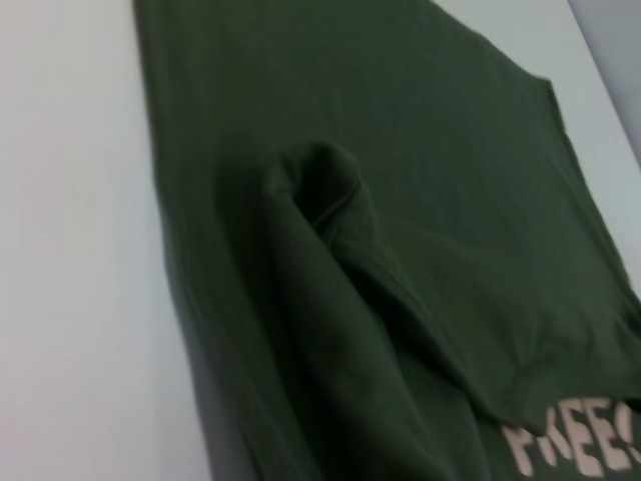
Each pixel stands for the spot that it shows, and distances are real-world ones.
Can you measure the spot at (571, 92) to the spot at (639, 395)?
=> about 432 mm
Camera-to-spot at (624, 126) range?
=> about 924 mm
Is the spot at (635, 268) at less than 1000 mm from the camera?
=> yep
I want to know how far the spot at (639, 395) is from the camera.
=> about 463 mm
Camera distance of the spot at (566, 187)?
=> about 575 mm
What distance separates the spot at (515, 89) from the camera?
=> about 603 mm
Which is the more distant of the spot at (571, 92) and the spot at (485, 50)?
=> the spot at (571, 92)
